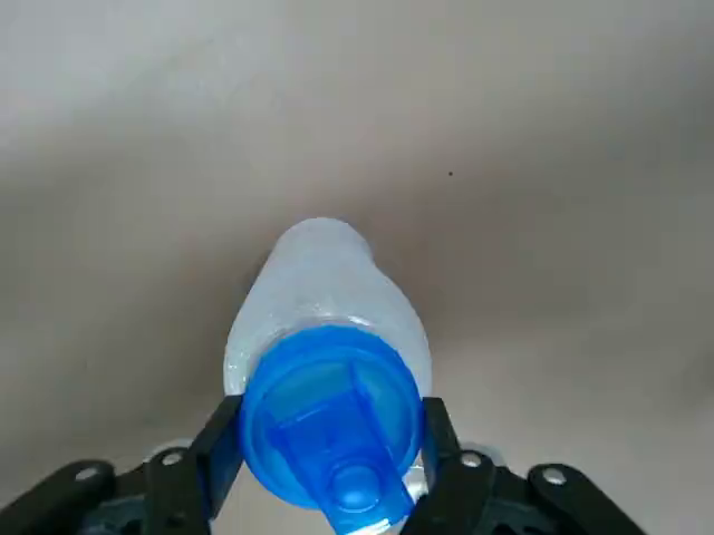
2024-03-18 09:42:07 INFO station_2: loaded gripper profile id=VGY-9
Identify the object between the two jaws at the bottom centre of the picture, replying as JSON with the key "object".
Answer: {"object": "bottle"}
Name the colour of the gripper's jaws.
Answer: Black
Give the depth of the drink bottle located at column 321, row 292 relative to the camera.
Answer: 17.3 centimeters
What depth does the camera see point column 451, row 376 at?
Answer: 42.9 centimeters
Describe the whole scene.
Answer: A pale, translucent bottle with a see-through blue cap is held between the two black jaws of a gripper. The background is a plain, blurry greyish-beige surface with soft shadows and one tiny dark speck.
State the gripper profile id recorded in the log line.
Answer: The gripper profile id is VGY-9.
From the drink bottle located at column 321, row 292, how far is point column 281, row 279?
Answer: 2.7 centimeters
